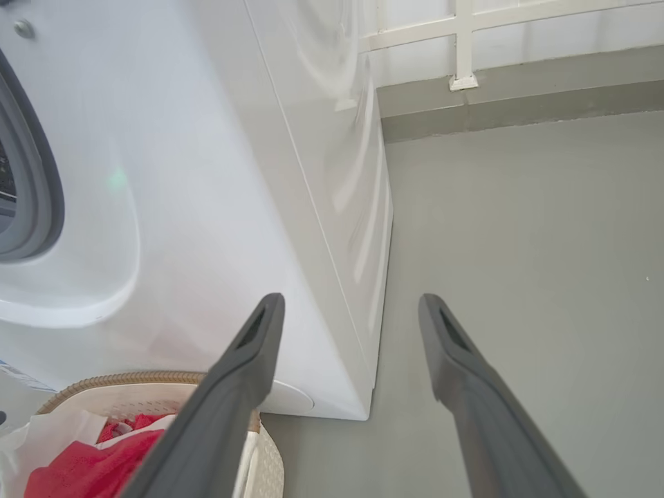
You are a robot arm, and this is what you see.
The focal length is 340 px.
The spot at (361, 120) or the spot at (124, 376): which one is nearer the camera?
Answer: The spot at (124, 376)
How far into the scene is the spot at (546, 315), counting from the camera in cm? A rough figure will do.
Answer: Approximately 45 cm
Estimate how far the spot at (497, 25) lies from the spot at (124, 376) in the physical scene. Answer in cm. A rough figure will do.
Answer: Approximately 109 cm
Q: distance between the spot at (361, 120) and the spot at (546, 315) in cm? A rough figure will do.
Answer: Approximately 36 cm
